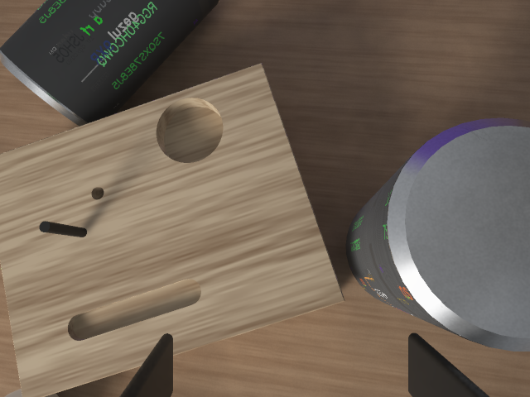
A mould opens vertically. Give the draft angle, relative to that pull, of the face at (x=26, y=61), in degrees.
82

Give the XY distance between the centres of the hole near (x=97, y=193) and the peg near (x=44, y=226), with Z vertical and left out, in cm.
2

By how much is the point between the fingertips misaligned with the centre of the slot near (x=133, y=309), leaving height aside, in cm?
8

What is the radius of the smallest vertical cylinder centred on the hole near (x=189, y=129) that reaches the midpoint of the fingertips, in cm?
12

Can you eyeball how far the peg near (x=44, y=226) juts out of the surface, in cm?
3

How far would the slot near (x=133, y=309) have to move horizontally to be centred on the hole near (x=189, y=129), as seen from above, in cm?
10

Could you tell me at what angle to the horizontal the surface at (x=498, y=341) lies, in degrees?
45

